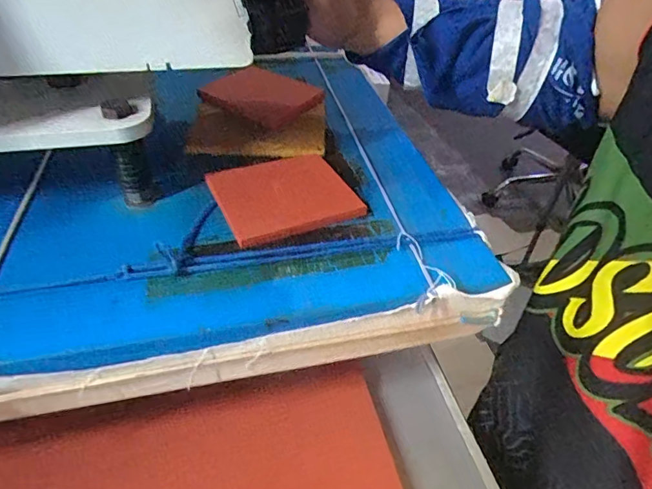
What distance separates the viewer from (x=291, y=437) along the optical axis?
1.107 feet

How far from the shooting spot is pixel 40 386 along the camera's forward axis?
9.59 inches

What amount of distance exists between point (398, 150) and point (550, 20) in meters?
0.146

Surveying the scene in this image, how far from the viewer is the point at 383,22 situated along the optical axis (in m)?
0.361

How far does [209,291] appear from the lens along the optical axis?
0.894ft

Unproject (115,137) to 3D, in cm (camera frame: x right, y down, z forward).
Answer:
(-12.4, -6.3, 27.7)

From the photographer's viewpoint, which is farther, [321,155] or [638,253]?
[321,155]

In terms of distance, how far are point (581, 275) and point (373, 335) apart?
122 mm

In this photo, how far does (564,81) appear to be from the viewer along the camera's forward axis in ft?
1.147

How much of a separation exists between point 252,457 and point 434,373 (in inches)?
6.34

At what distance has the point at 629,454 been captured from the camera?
23.4 centimetres

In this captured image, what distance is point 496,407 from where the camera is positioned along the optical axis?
1.216 feet

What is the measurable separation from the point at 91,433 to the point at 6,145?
202 millimetres

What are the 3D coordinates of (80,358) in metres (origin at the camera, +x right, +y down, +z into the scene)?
(-0.126, 0.058, 0.241)

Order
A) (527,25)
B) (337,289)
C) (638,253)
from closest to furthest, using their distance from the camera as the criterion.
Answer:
(638,253) < (337,289) < (527,25)

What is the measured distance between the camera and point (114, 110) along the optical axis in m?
0.281

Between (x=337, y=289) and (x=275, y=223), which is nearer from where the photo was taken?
(x=337, y=289)

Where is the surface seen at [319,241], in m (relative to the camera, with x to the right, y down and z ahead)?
(-0.004, -0.002, 0.303)

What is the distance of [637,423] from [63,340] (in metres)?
0.287

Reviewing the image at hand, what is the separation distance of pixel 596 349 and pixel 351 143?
0.241 metres

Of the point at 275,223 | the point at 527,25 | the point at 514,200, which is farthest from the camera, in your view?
the point at 514,200

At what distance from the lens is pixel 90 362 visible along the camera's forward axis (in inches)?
9.59

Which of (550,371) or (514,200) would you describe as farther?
(514,200)
